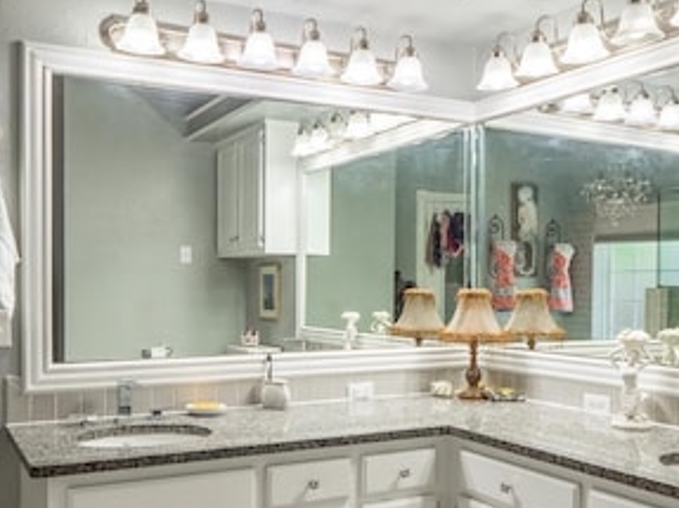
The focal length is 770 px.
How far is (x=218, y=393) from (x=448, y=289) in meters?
1.13

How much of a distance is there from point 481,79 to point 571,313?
3.25 ft

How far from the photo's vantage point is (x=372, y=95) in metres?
3.12

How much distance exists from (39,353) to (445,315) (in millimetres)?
1674

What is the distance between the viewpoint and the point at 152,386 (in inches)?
103

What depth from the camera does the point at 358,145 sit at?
316 centimetres

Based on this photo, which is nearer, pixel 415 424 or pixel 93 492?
pixel 93 492

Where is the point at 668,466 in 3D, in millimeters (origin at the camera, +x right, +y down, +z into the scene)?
(855, 561, 2011)

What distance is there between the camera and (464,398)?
9.80 ft

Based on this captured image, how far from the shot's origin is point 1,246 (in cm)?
230

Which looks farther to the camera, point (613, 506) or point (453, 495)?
point (453, 495)

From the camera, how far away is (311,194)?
3.03 m

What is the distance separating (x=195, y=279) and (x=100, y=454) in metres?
0.90

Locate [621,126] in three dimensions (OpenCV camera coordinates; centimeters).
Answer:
(98, -44, 278)

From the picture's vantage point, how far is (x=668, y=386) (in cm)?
250

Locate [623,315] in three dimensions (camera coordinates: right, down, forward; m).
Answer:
(1.00, 0.23, 2.77)

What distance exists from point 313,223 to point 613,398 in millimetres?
1279

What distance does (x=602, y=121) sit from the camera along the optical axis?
2.85 meters

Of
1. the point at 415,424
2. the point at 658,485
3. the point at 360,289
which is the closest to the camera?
the point at 658,485

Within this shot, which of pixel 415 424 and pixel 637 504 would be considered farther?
pixel 415 424

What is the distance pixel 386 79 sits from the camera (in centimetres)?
306

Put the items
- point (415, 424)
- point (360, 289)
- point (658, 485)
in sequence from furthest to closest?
point (360, 289)
point (415, 424)
point (658, 485)

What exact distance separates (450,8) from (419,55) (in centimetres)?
36
